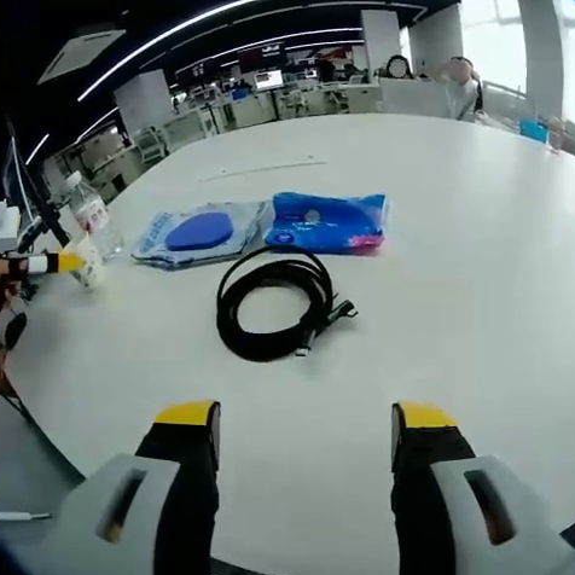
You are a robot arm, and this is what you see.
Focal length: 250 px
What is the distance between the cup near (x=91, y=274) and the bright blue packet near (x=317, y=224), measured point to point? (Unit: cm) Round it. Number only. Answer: 35
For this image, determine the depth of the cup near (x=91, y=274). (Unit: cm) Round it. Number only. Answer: 29
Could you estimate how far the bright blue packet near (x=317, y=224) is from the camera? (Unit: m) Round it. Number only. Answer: 0.29
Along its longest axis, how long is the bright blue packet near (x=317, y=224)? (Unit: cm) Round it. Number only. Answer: 12
